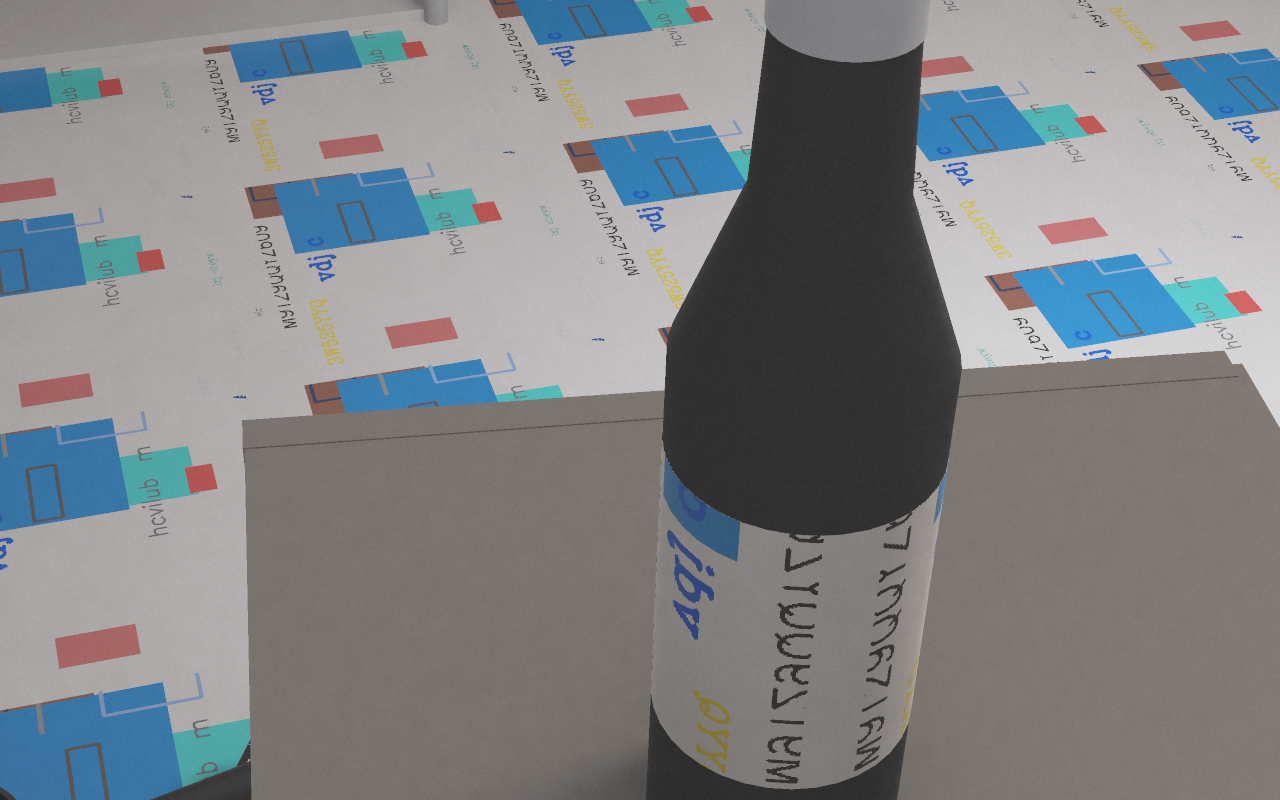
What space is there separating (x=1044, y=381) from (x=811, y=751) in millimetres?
222

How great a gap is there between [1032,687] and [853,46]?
0.235 metres

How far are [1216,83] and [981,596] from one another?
56.66 inches

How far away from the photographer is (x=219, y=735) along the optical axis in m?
1.316

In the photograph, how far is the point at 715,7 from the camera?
202.0cm

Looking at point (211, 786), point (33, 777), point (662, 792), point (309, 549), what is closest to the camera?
point (662, 792)

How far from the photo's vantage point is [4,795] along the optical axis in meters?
1.152

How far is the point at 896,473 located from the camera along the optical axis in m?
0.441

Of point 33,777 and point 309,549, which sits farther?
point 33,777

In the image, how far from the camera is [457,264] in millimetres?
1696

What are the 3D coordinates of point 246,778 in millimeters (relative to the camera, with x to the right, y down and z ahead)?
(-201, 193, 1141)

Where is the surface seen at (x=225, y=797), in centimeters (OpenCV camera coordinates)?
(-21.1, 20.2, 113.8)

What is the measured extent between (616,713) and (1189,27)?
62.73 inches

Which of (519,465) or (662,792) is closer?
(662,792)

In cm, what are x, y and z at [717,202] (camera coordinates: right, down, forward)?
(6.1, -15.7, 177.3)

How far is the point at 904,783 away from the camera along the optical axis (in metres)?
0.547

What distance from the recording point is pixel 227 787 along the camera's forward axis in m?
1.139

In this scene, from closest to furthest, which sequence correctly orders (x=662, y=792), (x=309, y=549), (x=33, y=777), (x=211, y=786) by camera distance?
(x=662, y=792)
(x=309, y=549)
(x=211, y=786)
(x=33, y=777)

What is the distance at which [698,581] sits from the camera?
0.466 meters

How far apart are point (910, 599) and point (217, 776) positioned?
74.3cm

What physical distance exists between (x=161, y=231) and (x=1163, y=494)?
1.211 metres

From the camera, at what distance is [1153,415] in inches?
26.09
